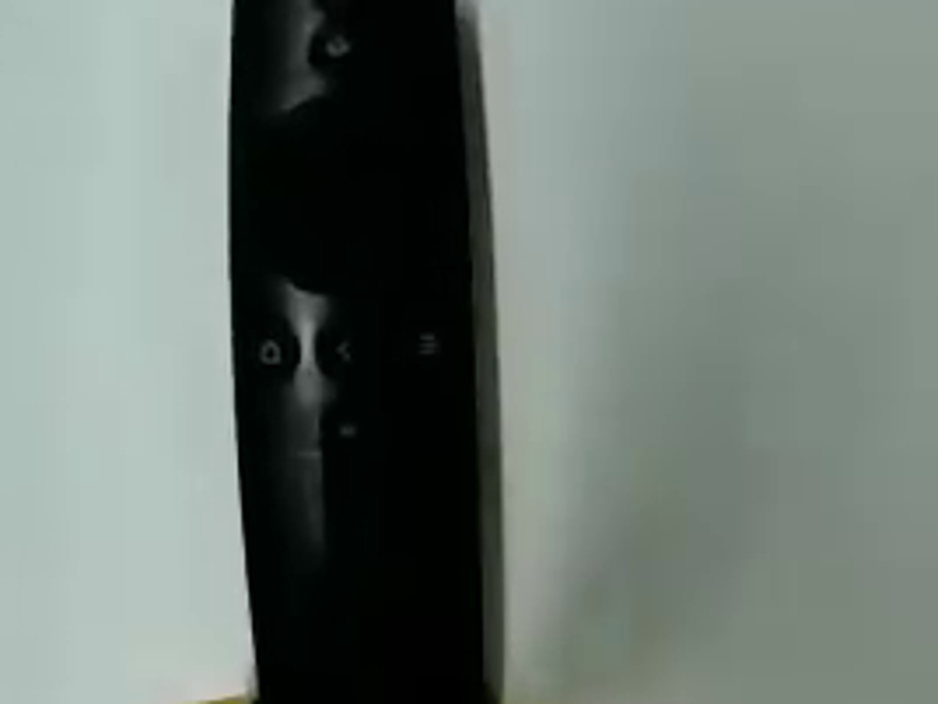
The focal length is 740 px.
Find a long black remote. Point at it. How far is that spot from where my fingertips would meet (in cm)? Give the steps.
Where the fingertips would meet: pixel (374, 623), depth ~ 12.4 cm
Long black remote: pixel (355, 208), depth ~ 10.4 cm
Ahead = object depth - fingertip depth = 10.4 - 12.4 = -2.0 cm
Right of the fingertips ~ -0.2 cm
Down from the fingertips ~ -6.9 cm
Total distance = sqrt(ahead**2 + right**2 + down**2) = sqrt((-2.0)**2 + (-0.2)**2 + (-6.9)**2) = 7.2 cm
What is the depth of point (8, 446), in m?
0.134
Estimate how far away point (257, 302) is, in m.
0.107
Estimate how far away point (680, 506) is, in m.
0.125
